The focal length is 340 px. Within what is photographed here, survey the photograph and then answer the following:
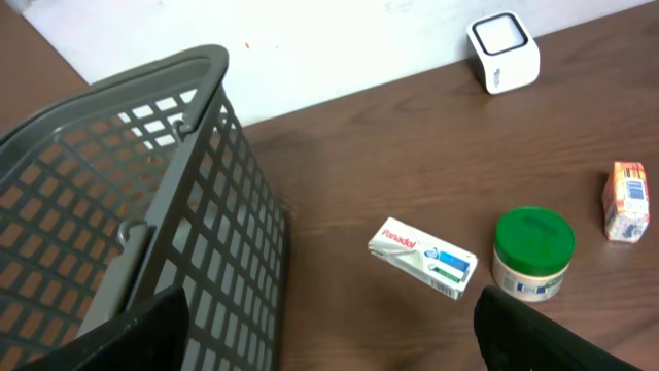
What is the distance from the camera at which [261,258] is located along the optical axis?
0.367 meters

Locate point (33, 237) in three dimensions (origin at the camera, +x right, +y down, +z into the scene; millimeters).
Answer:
(-340, 59, 377)

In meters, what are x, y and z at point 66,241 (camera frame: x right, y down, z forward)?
(-0.317, 0.067, 0.395)

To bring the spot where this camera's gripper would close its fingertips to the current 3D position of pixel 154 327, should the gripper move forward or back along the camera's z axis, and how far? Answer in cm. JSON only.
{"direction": "back", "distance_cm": 1.7}

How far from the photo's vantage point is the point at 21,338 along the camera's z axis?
0.321 metres

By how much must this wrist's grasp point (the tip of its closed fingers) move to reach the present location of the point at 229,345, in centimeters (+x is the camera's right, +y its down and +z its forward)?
(-8.4, 9.9, 18.0)

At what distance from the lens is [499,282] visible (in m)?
0.355

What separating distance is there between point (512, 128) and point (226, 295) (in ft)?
1.556

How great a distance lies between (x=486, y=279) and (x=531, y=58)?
37.4 centimetres

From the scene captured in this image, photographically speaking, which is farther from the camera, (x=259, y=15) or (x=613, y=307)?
(x=259, y=15)

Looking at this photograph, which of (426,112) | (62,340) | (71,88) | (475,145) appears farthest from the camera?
(71,88)

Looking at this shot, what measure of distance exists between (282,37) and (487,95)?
388mm

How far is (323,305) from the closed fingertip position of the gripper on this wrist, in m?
0.344

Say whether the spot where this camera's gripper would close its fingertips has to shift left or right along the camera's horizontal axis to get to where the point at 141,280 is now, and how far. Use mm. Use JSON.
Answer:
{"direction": "left", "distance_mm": 98}

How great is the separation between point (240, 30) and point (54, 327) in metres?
0.529

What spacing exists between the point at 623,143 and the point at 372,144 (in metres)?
0.352

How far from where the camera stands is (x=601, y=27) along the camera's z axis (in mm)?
606

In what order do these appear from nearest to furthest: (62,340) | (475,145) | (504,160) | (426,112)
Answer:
(62,340), (504,160), (475,145), (426,112)

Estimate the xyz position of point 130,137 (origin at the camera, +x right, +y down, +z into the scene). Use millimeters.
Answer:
(-266, -63, 438)

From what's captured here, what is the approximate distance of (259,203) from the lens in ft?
1.282

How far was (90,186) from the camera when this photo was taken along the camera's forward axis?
44.6 centimetres

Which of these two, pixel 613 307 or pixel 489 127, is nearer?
pixel 613 307

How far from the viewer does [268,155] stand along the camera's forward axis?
66.6 centimetres

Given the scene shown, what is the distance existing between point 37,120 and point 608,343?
65.0cm

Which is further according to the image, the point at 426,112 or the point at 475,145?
the point at 426,112

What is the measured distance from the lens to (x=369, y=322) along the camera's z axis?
389mm

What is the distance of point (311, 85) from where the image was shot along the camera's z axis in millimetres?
704
